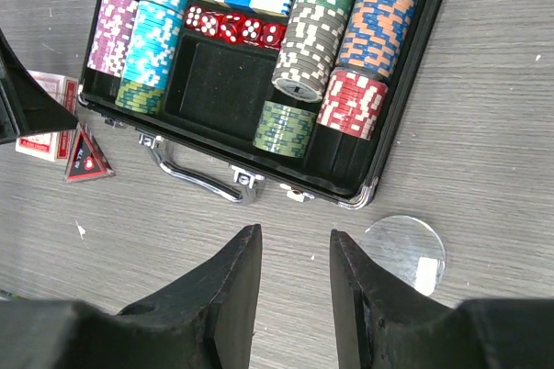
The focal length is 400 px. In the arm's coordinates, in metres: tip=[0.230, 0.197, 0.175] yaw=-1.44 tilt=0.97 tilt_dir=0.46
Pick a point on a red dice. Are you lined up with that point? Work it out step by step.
Red dice: at (273, 31)
Where the gripper would land if it went straight down: (388, 218)
Offset right in the image ≈ -0.079 m
Offset up in the image ≈ 0.141 m
Image right, in the arm's axes = (cos(yaw), sin(yaw)) = (cos(-1.44), sin(-1.44)) = (0.130, -0.991)
Image up, in the arm's axes = (-sin(yaw), cos(yaw)) = (0.991, 0.130)
Move = offset right × image right + offset up × image up = -0.079 × (0.130, -0.991) + 0.141 × (0.991, 0.130) = (0.129, 0.097) m
Target = tip + move = (0.230, 0.197) + (0.129, 0.097) = (0.359, 0.294) m
Distance to move = √(0.129² + 0.097²) = 0.161 m
Lined up (within 0.02 m)? 0.161 ≥ 0.02, so no
